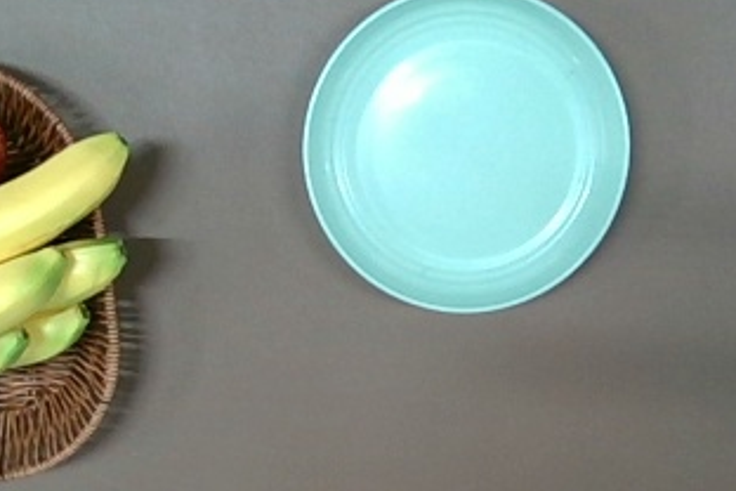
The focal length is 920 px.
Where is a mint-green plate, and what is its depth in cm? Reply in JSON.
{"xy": [468, 116], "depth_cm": 57.4}
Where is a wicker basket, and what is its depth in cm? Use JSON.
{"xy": [3, 428], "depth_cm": 63.0}
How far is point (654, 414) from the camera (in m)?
0.614
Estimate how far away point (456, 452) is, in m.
0.628
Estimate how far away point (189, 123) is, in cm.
58.8
